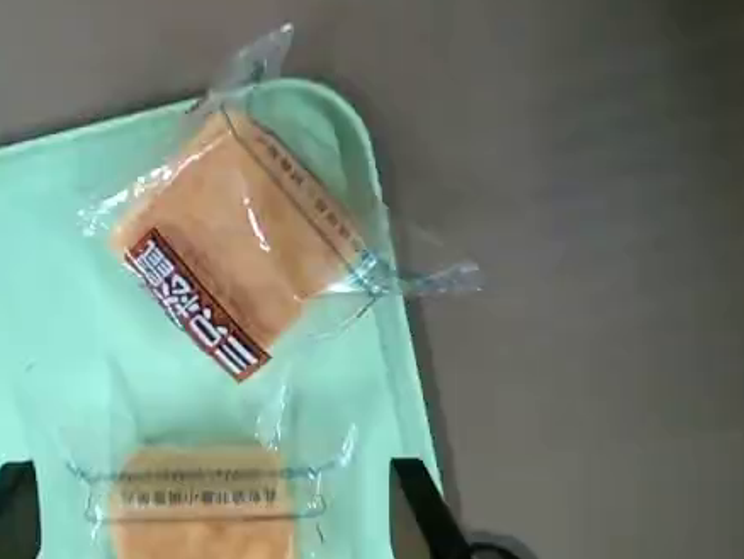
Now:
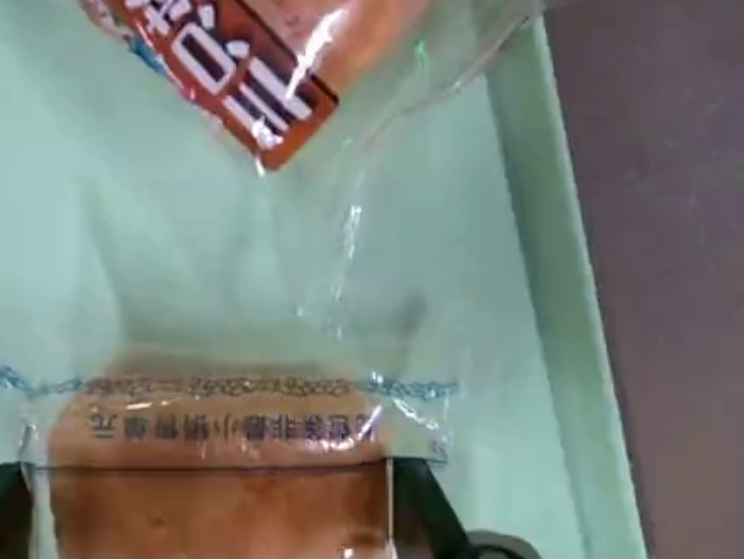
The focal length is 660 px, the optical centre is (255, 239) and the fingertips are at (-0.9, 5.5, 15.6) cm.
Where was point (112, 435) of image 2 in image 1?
[138, 504]
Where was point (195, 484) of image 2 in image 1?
[185, 526]
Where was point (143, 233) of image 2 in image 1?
[157, 378]
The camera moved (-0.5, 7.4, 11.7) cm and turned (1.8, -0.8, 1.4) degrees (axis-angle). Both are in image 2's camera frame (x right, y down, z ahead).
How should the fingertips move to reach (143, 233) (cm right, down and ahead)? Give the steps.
Match in image 1: (157, 378)
Lens distortion: small
With the camera's turn undone = (157, 378) rotated by (-1.8, 0.8, -1.4) degrees = (169, 402)
Parallax in y = 402 − 233 = 169 px
Pixels from centre = 402 − 239 = 163 px
Depth = (focal length × move down − pixels from centre × move ahead) / parallax = (660 × 7.4 − 163 × 11.7) / 169 = (4884 − 1907.1) / 169 = 2976.9 / 169 = 17.6 cm
Right of the camera = (x − centre x) × depth / focal length = (143 − 255) × 17.6 / 660 = -3.0 cm
Down from the camera = (y − centre y) × depth / focal length = (233 − 239) × 17.6 / 660 = -0.2 cm
From the fingertips = (right, down, depth) − fingertips = (-3.0, -0.2, 17.6) − (-0.9, 5.5, 15.6) = (-2.1, -5.7, 2.0) cm
Between the fingers? no
